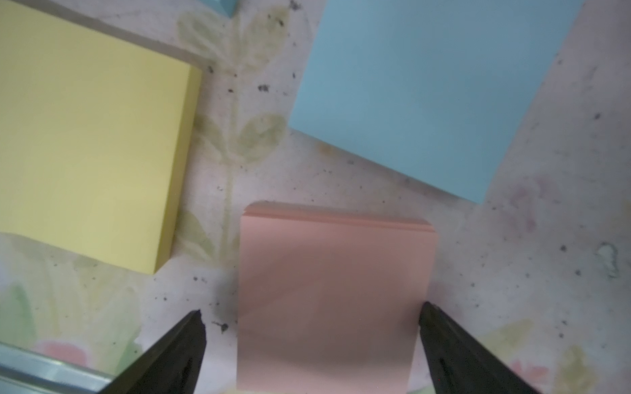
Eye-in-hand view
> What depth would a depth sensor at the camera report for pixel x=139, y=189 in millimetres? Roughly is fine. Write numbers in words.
Eighty-one millimetres.
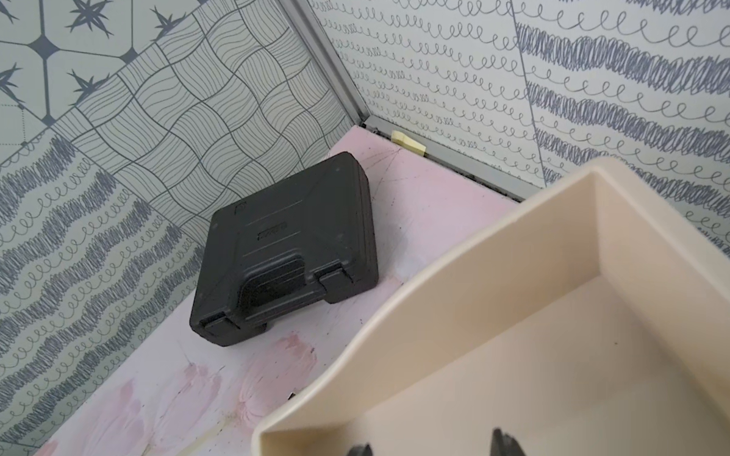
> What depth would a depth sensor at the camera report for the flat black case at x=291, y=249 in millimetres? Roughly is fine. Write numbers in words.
Five hundred thirteen millimetres.
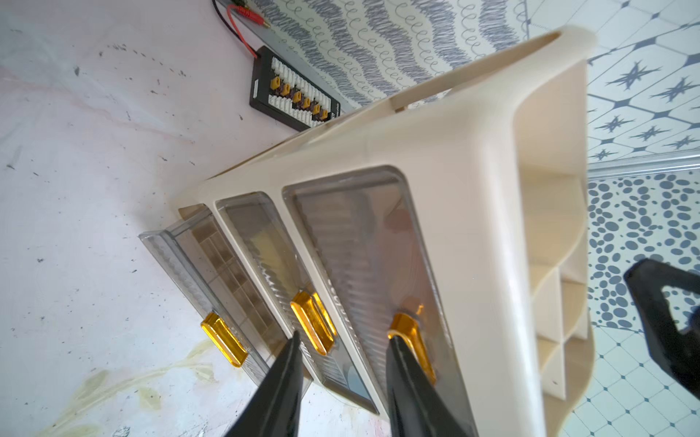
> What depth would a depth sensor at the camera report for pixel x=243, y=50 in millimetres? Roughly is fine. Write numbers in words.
Two hundred eighty-six millimetres.
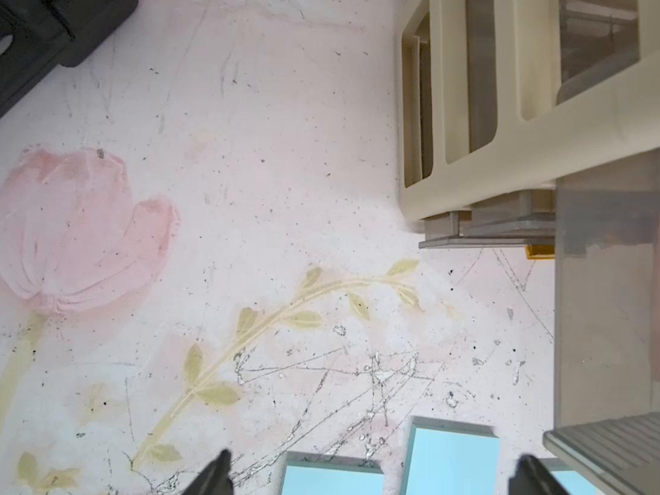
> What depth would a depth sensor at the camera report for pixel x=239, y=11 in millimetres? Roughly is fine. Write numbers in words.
Three hundred eighteen millimetres.
